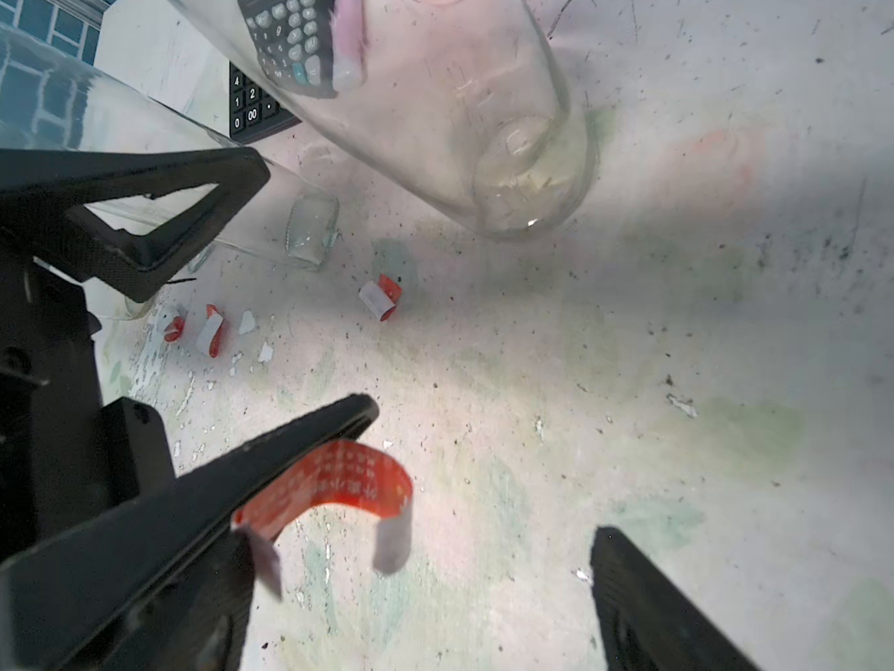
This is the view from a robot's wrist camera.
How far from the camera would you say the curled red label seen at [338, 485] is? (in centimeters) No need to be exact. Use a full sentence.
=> The estimated depth of the curled red label seen at [338, 485] from the camera is 11 cm.
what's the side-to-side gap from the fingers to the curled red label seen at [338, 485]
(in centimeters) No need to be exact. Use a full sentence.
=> The lateral move that lines the hand up with the curled red label seen at [338, 485] is 2 cm left.
